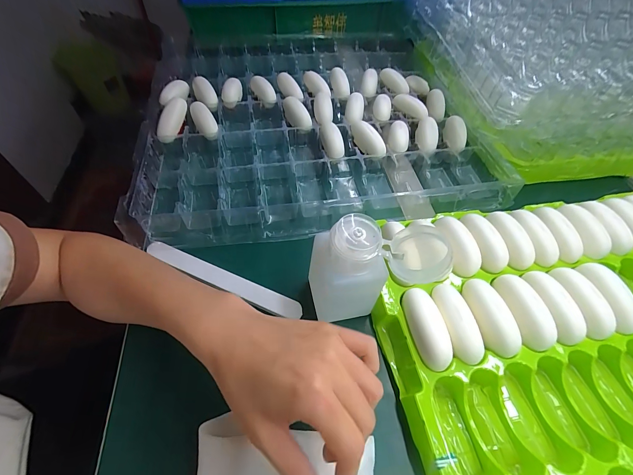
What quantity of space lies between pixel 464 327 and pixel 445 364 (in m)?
0.034

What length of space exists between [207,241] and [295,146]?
0.637ft

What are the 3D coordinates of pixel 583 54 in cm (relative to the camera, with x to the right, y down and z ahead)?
(31.4, -21.5, 35.3)

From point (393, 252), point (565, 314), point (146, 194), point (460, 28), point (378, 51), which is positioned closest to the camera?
point (393, 252)

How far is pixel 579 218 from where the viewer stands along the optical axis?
328 millimetres

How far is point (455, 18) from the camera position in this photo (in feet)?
1.279

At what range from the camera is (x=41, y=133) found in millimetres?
1261

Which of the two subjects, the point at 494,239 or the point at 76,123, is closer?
the point at 494,239

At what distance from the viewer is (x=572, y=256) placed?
30.9 centimetres

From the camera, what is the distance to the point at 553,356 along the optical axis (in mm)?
253

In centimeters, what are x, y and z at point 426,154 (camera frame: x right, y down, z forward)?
(14.9, -11.2, 40.5)

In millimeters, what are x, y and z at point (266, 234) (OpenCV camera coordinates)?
(-54, -3, 323)

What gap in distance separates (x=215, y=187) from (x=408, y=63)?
44.8 centimetres

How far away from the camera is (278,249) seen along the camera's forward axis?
13.01 inches

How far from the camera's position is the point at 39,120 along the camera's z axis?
4.091 ft

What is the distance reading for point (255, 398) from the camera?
0.540 feet

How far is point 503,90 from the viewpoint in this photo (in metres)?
0.319

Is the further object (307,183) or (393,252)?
(307,183)

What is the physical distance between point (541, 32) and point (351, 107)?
0.873ft

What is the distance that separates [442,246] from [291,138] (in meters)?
0.292

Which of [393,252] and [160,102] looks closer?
[393,252]

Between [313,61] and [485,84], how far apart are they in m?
0.316

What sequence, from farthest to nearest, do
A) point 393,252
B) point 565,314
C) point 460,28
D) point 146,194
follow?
point 460,28
point 146,194
point 565,314
point 393,252
